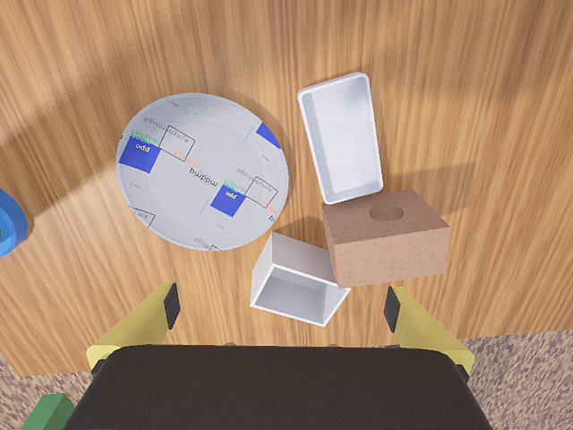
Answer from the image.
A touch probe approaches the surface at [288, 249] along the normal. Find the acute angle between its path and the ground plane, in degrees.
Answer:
Approximately 0 degrees
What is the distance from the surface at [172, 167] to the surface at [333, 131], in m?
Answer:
Approximately 0.161 meters
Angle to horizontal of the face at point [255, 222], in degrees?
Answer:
Approximately 21 degrees
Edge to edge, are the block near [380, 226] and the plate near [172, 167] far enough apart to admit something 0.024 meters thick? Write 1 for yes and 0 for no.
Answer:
1
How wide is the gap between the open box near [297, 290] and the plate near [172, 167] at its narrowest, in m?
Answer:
Approximately 0.010 meters
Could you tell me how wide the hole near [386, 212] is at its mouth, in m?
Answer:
Approximately 0.032 meters
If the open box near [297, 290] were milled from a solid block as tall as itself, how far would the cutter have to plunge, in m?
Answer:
Approximately 0.054 meters
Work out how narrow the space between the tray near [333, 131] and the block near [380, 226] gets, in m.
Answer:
Approximately 0.005 meters
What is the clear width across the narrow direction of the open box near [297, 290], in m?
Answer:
Approximately 0.054 meters
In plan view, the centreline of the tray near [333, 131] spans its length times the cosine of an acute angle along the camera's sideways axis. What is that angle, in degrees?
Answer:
Approximately 74 degrees
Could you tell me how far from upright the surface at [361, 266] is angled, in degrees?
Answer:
Approximately 90 degrees
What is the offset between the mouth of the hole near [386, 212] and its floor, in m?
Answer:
Approximately 0.009 meters
